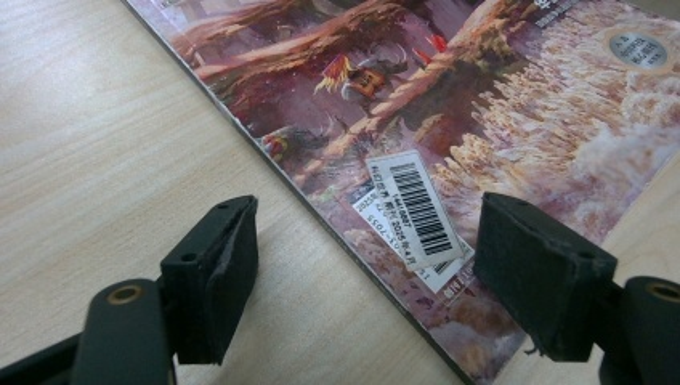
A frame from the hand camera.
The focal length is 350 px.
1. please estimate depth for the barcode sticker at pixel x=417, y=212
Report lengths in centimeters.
11.0 centimeters.
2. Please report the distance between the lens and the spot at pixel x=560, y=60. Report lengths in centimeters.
15.0 centimeters.
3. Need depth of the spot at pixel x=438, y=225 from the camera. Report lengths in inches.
4.3 inches.
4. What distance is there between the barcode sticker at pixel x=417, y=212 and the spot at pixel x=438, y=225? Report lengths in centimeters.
0.7 centimeters.
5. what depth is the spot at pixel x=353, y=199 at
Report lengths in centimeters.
11.1 centimeters.
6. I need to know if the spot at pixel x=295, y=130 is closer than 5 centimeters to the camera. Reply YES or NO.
NO.
